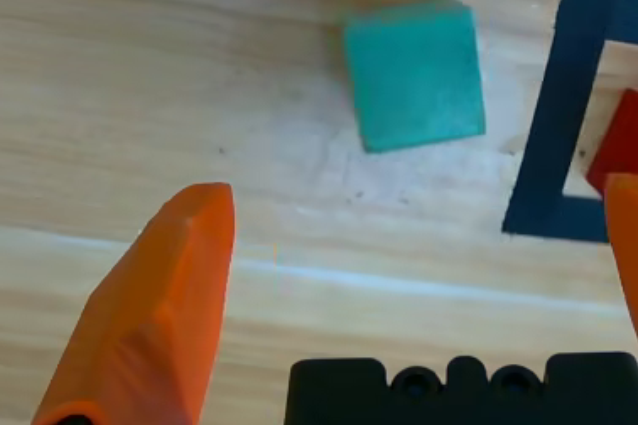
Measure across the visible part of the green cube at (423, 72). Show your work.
Physical span ≈ 4.0 cm
Edges: (351, 86), (479, 62)
Span in the image = √((479 - 351)² + (86 - 62)²) = 130 px
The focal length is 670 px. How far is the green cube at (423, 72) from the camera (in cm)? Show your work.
Depth = focal length · physical span / span in the image = 670 · 4.0 / 130 = 20.6 cm
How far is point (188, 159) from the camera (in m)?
0.249
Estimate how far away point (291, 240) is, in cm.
26.4
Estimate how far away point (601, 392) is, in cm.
7.6
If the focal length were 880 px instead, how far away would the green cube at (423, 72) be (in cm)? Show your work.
Depth = focal length · physical span / span in the image = 880 · 4.0 / 130 = 27.1 cm
